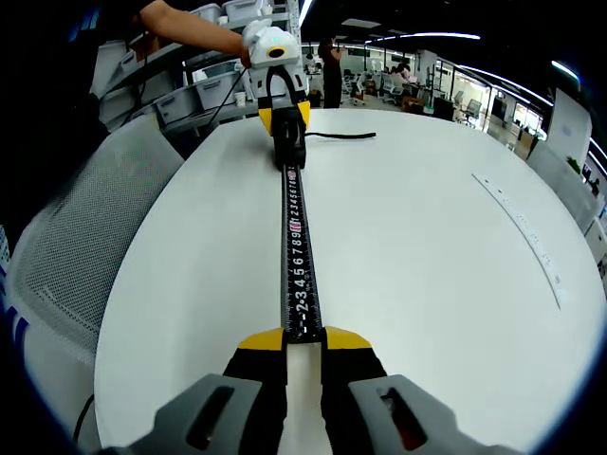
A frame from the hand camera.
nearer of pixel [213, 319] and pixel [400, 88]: pixel [213, 319]
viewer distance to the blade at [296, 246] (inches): 6.8
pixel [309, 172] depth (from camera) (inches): 10.7
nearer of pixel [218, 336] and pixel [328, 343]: pixel [328, 343]
